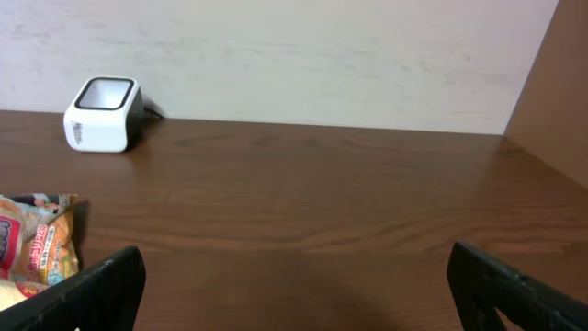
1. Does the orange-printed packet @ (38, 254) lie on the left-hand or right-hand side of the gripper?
Left.
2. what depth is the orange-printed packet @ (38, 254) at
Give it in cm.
Approximately 25.5 centimetres.
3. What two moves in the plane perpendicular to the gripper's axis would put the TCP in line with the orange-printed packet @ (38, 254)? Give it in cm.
Left: 22.0 centimetres / down: 10.6 centimetres.
